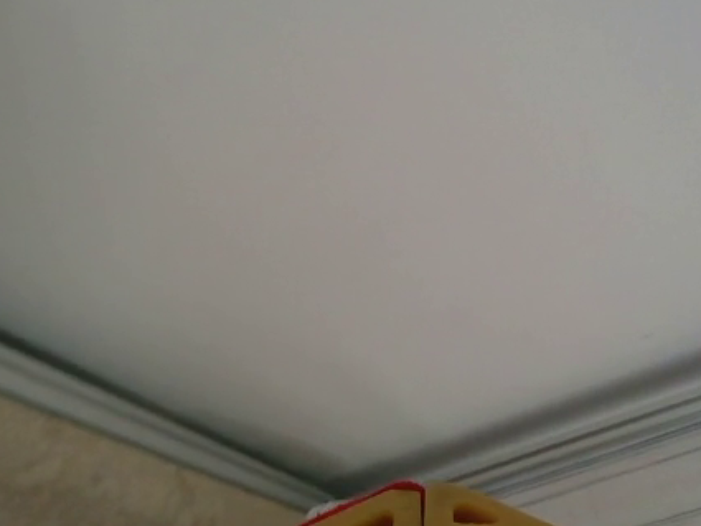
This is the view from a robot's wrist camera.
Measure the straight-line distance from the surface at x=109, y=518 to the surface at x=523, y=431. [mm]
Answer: Estimated: 609 millimeters.
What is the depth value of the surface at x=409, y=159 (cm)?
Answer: The depth is 54.7 centimeters.
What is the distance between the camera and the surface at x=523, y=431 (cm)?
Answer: It's about 97.3 centimeters away.
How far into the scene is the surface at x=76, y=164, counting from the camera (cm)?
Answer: 52.0 centimeters.
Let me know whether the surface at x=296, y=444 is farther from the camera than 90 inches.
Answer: nope
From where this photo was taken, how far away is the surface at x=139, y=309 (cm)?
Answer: Close to 66.2 centimeters.
